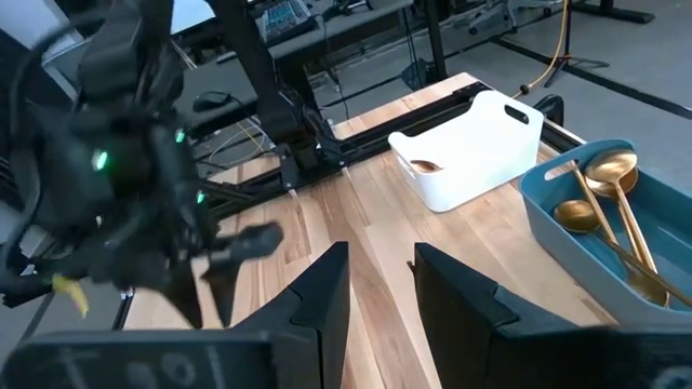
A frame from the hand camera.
For a person standing where the camera is and facing the same way, which hand, left or right, is nearer to the white bin located at (491, 160)?
Answer:
right
If the teal bin located at (662, 205) were pushed to the right in the image, would it end up nearer the photo's centre?
Answer:
no
